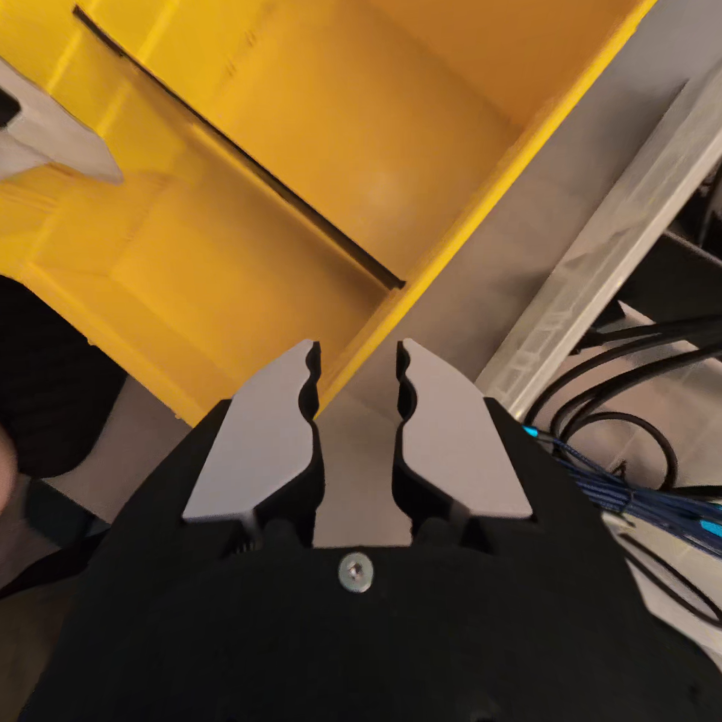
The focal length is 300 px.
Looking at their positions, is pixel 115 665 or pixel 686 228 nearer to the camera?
pixel 115 665

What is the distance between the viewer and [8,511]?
1.135 m

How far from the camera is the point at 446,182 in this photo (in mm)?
206

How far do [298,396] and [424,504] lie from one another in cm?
4.8

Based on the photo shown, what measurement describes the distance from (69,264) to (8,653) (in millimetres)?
328

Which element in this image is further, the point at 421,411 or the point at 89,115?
the point at 89,115

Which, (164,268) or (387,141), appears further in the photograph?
(164,268)

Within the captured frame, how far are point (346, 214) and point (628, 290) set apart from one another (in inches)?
7.16

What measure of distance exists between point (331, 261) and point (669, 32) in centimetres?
24.4

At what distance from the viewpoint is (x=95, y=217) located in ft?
0.662

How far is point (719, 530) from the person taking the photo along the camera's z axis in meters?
0.176

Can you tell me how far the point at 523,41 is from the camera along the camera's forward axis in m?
0.155

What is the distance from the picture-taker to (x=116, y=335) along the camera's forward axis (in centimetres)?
19.3

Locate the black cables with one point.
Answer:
(625, 351)

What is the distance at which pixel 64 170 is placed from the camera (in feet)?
0.566

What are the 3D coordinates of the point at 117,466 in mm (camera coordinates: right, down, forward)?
(-209, 91, 261)

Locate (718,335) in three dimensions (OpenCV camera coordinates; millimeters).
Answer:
(171, -12, 145)

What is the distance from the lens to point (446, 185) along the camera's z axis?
0.677 feet
